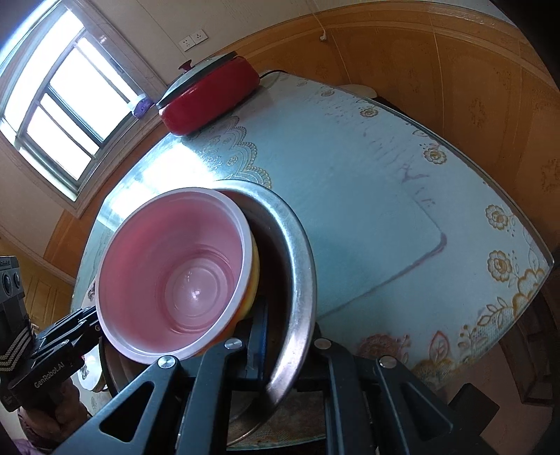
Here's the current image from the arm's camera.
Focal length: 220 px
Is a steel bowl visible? yes
